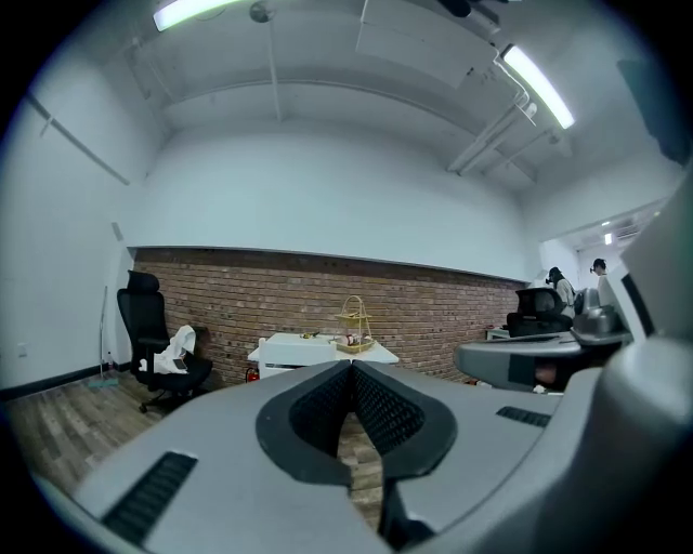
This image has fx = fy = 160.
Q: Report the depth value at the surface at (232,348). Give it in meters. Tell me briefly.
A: Estimated at 1.16 m.
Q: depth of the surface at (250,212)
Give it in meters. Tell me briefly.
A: About 1.19 m from the camera.
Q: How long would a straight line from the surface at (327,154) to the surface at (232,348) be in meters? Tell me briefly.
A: Roughly 1.99 m in a straight line.
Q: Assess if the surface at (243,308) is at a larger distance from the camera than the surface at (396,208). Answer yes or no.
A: No.
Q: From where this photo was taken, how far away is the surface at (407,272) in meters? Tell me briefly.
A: About 1.49 m.
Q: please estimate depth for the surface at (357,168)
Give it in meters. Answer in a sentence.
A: It's about 1.39 m away.
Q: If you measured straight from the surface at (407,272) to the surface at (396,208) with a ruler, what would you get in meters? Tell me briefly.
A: Straight line: 0.61 m.
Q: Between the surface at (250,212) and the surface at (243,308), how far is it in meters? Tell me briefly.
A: ~0.81 m
